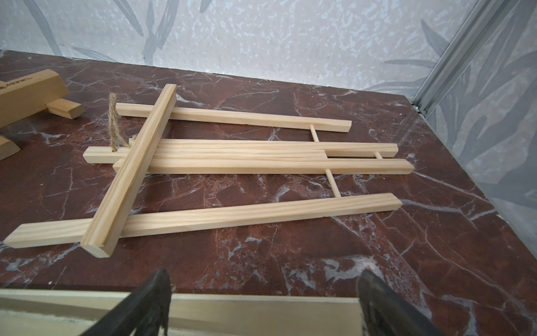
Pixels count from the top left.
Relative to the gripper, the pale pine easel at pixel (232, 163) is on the left.
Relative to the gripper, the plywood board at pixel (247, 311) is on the left.
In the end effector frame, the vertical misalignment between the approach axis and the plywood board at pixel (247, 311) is 5.9 centimeters down.
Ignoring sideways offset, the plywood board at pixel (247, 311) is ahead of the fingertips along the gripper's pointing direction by 1.7 centimeters.
